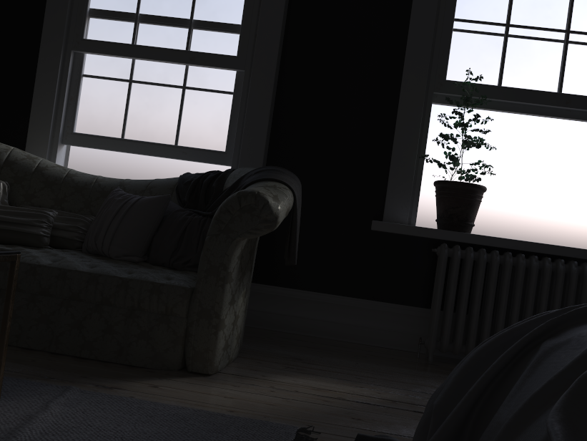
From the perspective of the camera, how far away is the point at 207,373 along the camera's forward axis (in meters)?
3.14

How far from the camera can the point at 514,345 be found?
76.2 inches

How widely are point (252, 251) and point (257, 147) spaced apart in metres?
1.35

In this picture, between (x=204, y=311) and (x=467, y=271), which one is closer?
(x=204, y=311)

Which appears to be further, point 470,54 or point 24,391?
point 470,54

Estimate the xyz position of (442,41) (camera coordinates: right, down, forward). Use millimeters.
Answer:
(1090, -1306, 4590)

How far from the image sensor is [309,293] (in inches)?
188

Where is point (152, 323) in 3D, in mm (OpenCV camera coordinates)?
(-702, 516, 3190)

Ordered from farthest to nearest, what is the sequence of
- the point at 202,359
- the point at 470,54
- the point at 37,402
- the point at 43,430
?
the point at 470,54, the point at 202,359, the point at 37,402, the point at 43,430

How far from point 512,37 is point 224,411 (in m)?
3.42

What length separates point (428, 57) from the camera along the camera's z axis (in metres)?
4.57

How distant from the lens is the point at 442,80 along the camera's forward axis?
4581 millimetres

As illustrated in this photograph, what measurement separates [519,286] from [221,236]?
85.8 inches

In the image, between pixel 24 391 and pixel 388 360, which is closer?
pixel 24 391

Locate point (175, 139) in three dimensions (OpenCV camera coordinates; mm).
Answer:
(-902, -616, 4896)

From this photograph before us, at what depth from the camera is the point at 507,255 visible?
426cm

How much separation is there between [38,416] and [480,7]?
13.0ft

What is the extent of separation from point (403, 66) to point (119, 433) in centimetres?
347

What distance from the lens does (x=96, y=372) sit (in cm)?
296

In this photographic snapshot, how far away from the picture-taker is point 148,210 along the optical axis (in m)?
3.85

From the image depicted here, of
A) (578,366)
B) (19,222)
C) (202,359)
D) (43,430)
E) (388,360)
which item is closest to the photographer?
(578,366)

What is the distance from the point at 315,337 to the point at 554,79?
2.56 meters

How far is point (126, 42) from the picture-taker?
16.1 ft
